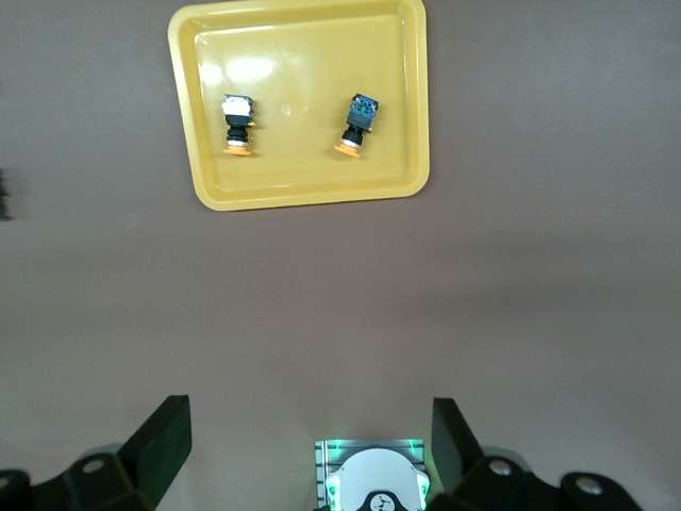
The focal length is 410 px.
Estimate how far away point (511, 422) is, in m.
0.716
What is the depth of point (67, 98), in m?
0.578
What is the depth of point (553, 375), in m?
0.689
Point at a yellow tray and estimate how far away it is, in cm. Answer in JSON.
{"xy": [299, 55], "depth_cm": 56.2}
